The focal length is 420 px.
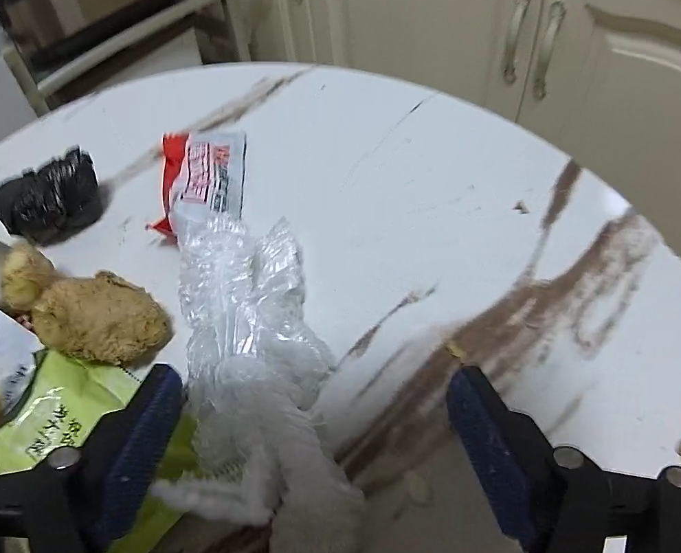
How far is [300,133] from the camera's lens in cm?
19.3

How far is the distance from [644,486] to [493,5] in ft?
1.83

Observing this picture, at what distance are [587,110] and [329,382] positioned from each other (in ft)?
1.69

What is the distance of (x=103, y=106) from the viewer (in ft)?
0.75

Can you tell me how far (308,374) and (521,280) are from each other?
0.08m

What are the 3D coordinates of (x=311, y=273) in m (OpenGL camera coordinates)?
(-0.010, 0.001, -0.153)

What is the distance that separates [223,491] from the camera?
100 mm

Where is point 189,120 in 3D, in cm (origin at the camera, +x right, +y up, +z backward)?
(-8.1, 8.4, -20.7)

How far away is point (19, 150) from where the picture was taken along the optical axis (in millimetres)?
217

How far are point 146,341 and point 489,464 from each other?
109mm

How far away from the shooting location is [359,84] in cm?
21.2

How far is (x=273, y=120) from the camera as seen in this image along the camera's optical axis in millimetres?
200

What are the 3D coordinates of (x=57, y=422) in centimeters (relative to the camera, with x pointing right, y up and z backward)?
(-8.4, -4.5, -10.1)

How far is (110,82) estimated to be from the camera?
2.117 feet

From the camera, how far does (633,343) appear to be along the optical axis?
128 mm

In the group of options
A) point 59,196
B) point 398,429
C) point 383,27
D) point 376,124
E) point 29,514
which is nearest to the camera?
point 29,514

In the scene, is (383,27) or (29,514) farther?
(383,27)

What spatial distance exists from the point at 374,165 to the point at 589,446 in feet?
0.46

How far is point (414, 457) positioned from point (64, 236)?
177 mm

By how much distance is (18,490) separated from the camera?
58 mm

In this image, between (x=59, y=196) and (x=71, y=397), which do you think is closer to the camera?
(x=71, y=397)

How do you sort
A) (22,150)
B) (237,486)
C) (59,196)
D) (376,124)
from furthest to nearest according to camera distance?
(22,150) → (376,124) → (59,196) → (237,486)

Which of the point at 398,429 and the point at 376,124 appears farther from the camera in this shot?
the point at 376,124
